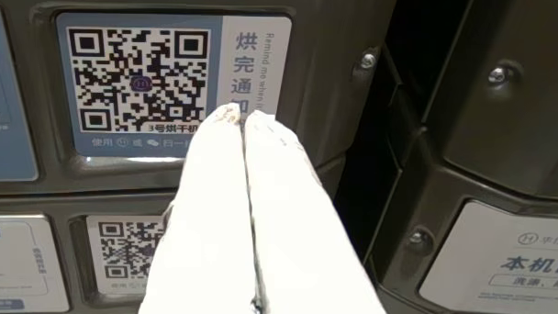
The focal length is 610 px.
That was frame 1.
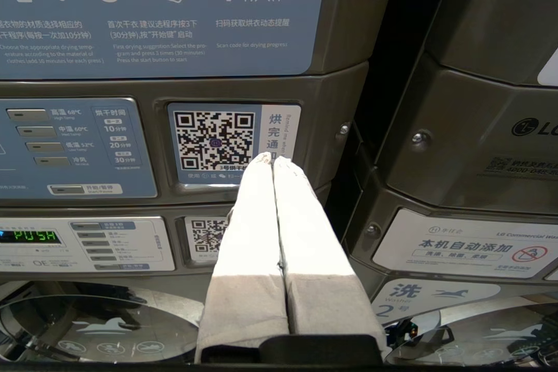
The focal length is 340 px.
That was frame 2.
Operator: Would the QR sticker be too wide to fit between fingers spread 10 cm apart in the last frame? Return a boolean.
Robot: false
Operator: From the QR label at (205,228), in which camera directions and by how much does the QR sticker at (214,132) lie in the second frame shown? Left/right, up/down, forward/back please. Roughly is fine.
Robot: 2 cm to the right, 8 cm up and 9 cm back
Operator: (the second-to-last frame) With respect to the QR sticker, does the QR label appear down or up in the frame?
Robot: down
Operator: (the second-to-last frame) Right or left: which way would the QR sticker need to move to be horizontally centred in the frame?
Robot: right
